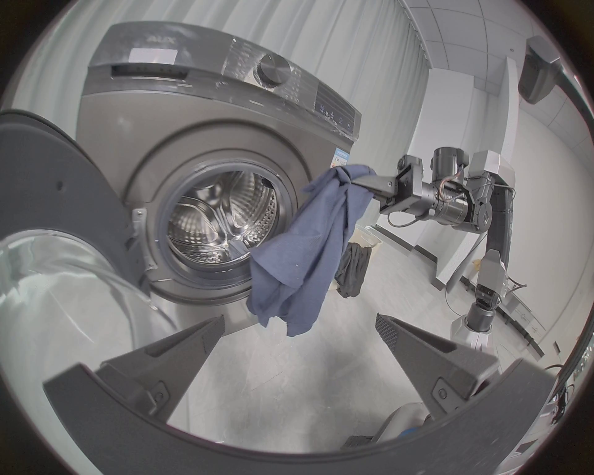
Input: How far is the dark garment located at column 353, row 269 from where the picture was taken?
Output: ~0.79m.
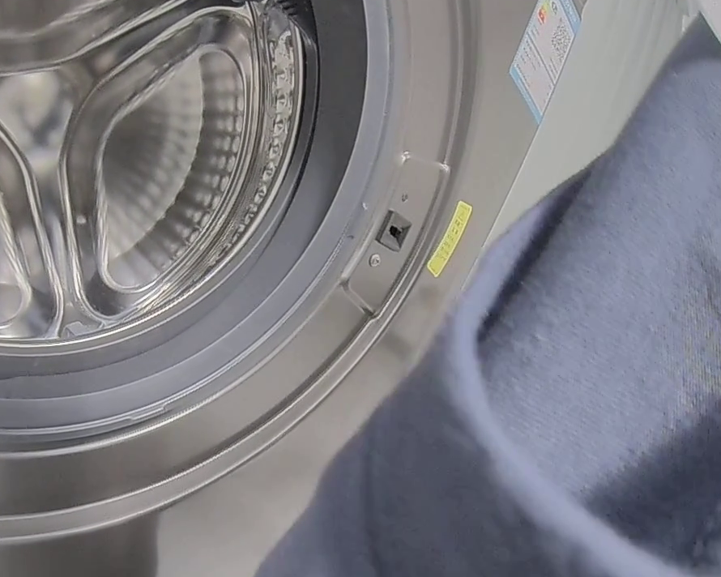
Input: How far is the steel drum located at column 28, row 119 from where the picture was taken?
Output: ~0.32m.
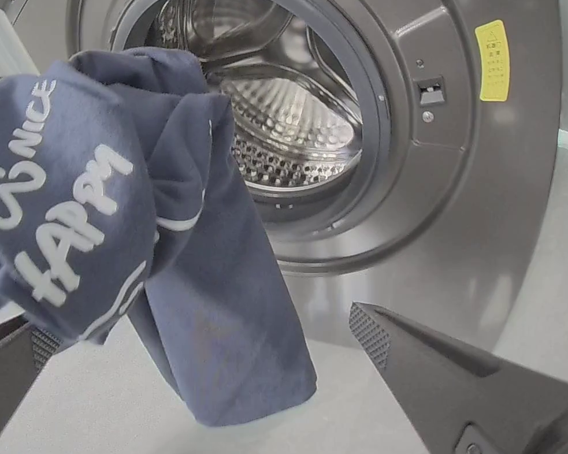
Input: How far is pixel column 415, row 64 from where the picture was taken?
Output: ~0.19m.
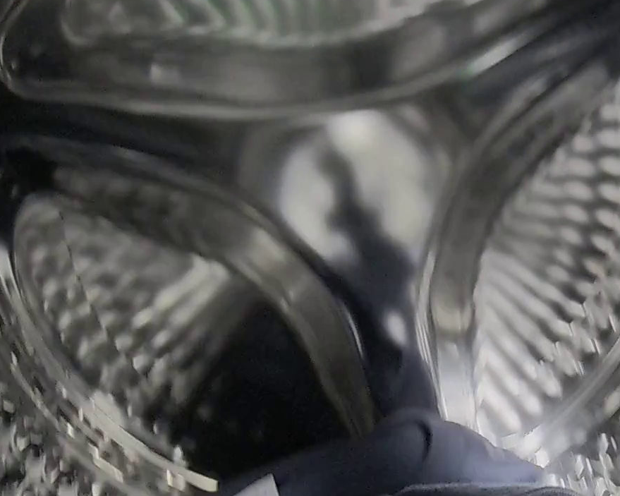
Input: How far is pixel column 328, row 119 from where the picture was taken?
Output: ~0.18m.
